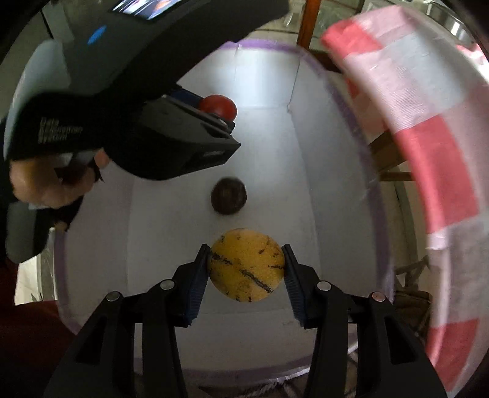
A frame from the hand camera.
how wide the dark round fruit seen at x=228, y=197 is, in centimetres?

Close to 4.0 cm.

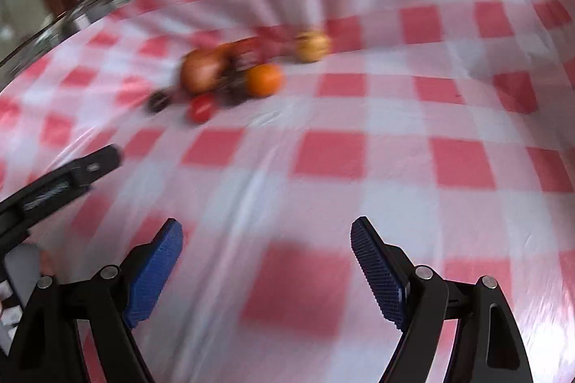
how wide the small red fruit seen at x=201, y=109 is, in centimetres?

Close to 3.4 cm.

